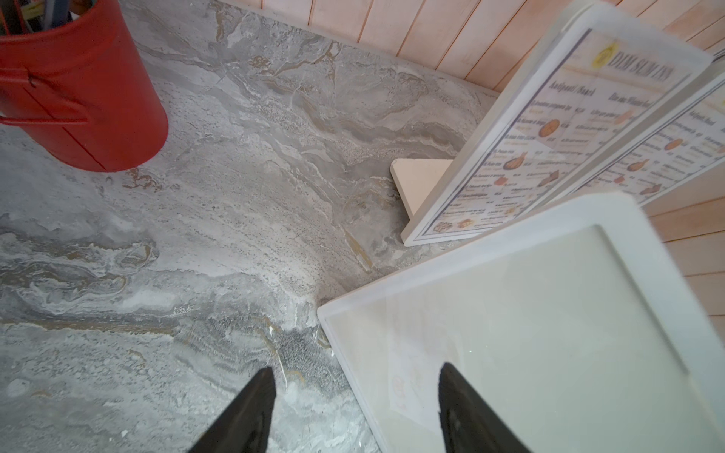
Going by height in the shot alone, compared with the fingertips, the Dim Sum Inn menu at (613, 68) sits higher.
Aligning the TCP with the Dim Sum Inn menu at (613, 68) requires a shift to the right.
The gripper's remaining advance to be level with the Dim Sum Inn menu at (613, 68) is 5.0 inches.
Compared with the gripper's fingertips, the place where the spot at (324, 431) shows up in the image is lower.
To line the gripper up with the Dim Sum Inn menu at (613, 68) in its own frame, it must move 4.0 inches up.
